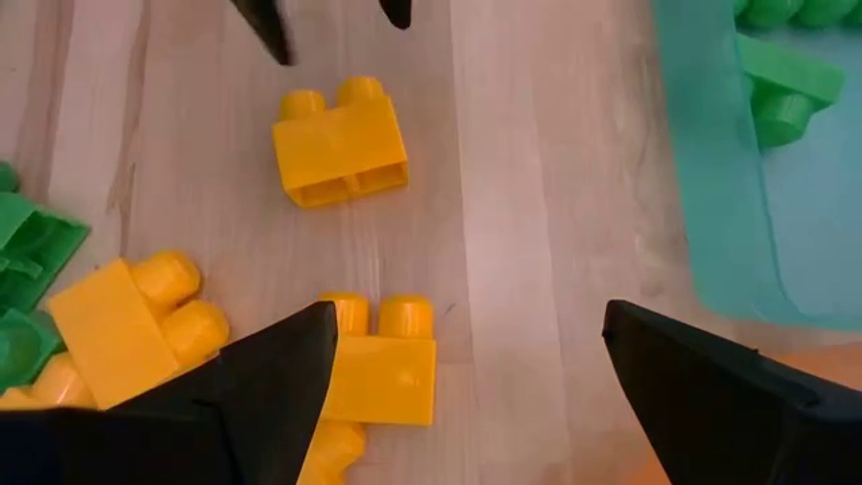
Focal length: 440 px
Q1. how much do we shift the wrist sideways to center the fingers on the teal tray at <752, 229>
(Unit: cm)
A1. Close to 12.7cm to the right.

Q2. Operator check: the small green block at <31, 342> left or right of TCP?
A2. I'd say left.

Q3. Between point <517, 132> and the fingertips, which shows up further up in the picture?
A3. Point <517, 132> is further up in the picture.

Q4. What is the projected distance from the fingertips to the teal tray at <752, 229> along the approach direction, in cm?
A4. 8.1cm.

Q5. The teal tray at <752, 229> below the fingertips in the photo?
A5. No.

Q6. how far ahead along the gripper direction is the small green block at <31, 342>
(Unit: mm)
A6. Close to 80mm.

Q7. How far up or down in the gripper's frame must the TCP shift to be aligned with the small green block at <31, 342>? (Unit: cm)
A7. The gripper should go 6.1cm down.

